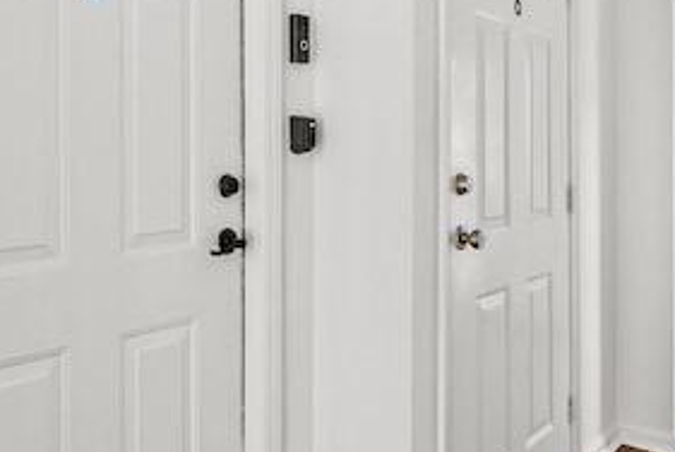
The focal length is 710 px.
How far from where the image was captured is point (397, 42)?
1723mm

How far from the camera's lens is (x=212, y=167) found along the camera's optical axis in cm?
165

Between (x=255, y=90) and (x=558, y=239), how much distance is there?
1347 millimetres

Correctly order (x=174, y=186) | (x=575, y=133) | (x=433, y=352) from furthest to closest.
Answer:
(x=575, y=133), (x=433, y=352), (x=174, y=186)

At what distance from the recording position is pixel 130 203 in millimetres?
1479

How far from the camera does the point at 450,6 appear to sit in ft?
6.05

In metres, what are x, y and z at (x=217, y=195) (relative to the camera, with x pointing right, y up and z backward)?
(-0.29, 0.07, -1.67)

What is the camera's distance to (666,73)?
9.50 ft

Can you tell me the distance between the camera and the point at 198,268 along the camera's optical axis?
1.65 metres

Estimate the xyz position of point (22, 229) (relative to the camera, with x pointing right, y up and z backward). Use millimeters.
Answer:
(-600, -7, -1285)

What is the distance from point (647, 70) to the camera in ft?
9.62

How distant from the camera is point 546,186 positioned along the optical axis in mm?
2471

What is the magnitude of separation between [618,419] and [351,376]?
171cm

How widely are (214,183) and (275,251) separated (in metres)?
0.24

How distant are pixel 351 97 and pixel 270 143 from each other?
259mm

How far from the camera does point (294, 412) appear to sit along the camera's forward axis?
1903mm

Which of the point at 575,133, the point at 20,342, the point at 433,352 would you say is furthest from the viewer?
the point at 575,133

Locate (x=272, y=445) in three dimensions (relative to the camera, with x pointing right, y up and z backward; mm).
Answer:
(-172, -537, -1815)

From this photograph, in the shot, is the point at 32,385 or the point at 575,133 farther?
the point at 575,133

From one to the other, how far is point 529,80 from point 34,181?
5.29 ft

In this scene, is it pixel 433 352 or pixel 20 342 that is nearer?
pixel 20 342

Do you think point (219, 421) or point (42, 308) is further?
point (219, 421)

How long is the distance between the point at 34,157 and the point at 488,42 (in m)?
1.35
